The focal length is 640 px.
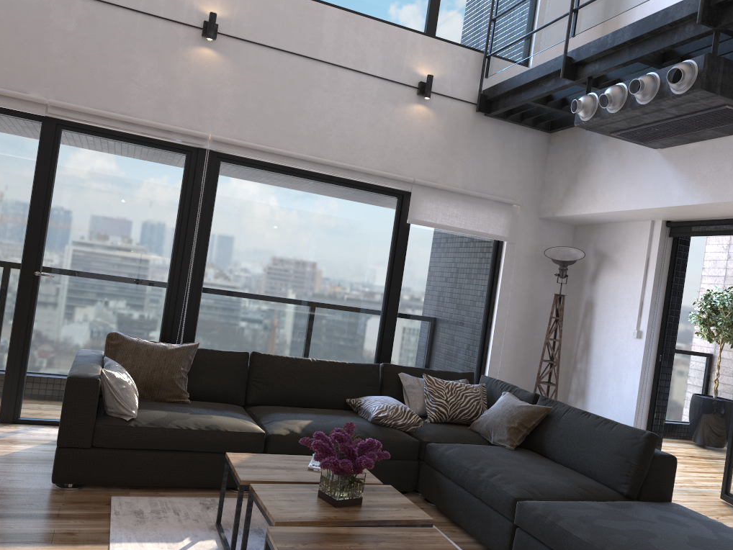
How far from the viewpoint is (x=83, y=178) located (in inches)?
172

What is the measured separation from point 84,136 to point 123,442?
221cm

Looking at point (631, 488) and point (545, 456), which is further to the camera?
point (545, 456)

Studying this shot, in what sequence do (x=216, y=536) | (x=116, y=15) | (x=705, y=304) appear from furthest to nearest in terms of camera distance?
(x=705, y=304)
(x=116, y=15)
(x=216, y=536)

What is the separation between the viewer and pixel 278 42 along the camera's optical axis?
15.5 ft

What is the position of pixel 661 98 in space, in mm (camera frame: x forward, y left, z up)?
(3517, -1617, 965)

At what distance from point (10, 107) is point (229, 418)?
246 cm

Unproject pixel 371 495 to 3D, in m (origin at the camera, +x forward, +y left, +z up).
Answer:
(2.69, -0.02, -0.93)

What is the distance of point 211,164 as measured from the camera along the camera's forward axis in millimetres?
4631

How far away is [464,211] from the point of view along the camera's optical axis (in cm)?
533

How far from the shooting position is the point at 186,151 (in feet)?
15.0

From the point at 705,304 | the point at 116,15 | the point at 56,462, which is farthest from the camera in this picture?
the point at 705,304

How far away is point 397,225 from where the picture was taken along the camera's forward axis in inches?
204

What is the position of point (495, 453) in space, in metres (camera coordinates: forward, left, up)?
(3.69, -0.75, -1.04)

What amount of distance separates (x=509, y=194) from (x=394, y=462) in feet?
8.79

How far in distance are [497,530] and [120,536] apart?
5.69ft

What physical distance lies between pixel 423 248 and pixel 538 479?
2.44 meters

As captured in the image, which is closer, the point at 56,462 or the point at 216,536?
the point at 216,536

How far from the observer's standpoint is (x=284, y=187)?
16.0ft

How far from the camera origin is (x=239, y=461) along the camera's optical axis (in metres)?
2.91

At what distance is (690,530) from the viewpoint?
276 centimetres

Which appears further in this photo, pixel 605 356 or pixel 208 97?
pixel 605 356

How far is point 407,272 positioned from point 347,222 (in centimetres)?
66
